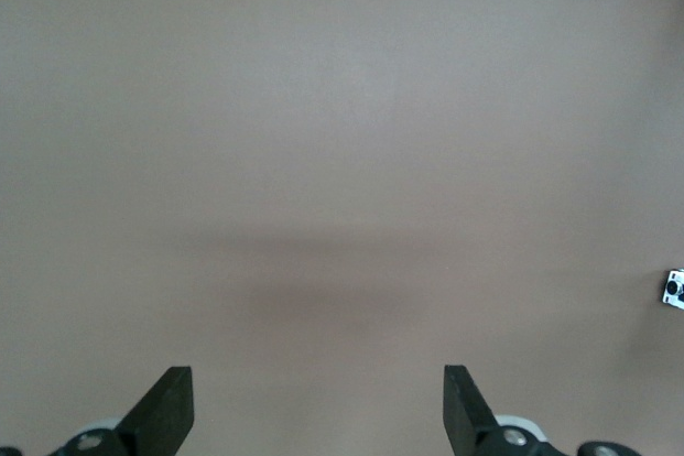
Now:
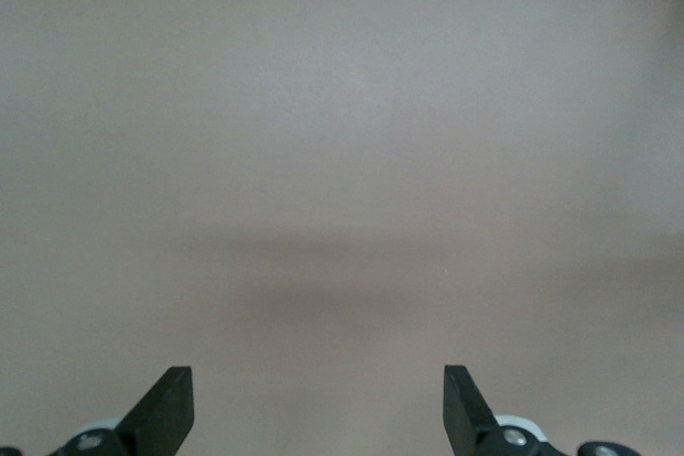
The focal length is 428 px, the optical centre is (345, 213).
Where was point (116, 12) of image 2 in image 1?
[113, 9]
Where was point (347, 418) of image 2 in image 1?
[347, 417]
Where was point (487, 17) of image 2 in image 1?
[488, 13]
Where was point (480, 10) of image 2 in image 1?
[482, 7]
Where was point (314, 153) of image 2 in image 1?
[313, 152]
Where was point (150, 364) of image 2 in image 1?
[149, 363]
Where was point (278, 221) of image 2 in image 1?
[277, 220]
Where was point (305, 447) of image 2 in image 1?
[305, 447]
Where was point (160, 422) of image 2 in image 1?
on the gripper
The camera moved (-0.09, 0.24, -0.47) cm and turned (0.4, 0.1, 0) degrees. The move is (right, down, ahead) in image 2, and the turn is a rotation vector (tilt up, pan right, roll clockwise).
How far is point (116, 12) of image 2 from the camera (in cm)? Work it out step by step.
Match in image 1: (113, 9)
Lens distortion: small
With the camera's turn undone = (113, 9) rotated by (-0.4, -0.1, 0) degrees = (113, 12)
Parallax in x = 113 − 116 = -3 px, too small to triangulate
Depth by eye ≈ 55.0 cm
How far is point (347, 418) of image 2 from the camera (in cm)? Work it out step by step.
Match in image 1: (347, 417)
Lens distortion: small
With the camera's turn undone = (347, 417) rotated by (-0.4, -0.1, 0) degrees = (346, 421)
Parallax in y = 421 − 418 = 3 px, too small to triangulate
Depth by eye ≈ 65.4 cm
